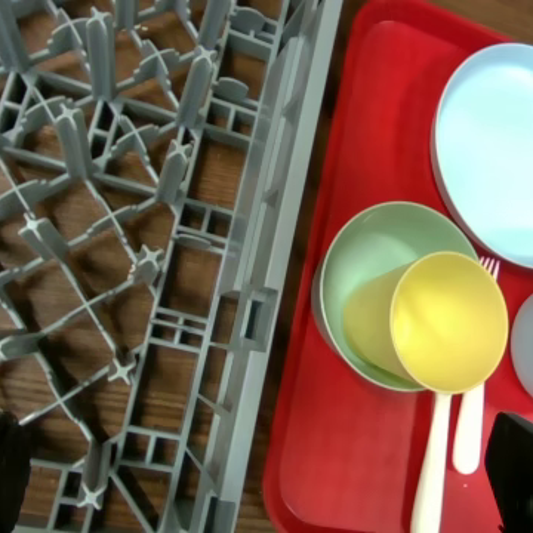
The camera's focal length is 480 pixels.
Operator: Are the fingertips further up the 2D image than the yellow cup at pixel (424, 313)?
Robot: No.
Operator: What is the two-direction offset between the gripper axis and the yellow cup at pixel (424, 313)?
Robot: The gripper should go 11.1 centimeters right and 9.7 centimeters down.
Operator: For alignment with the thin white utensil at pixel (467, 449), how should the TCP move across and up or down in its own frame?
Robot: You'd move 15.1 centimeters right and 19.8 centimeters down.
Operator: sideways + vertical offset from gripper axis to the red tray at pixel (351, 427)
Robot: In gripper coordinates, pointing the fingers straight at the red tray at pixel (351, 427) calls for a shift of 6.5 centimeters right and 17.3 centimeters down.
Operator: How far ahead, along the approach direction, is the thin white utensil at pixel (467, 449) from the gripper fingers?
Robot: Roughly 18.2 centimeters ahead of the tips.
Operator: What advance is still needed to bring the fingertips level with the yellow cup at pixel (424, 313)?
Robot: About 20.5 centimeters.
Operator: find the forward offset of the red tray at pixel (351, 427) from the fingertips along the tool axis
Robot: Approx. 17.9 centimeters.
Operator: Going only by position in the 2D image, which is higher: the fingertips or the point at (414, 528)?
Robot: In the 2D image, the fingertips appear higher than the point at (414, 528).
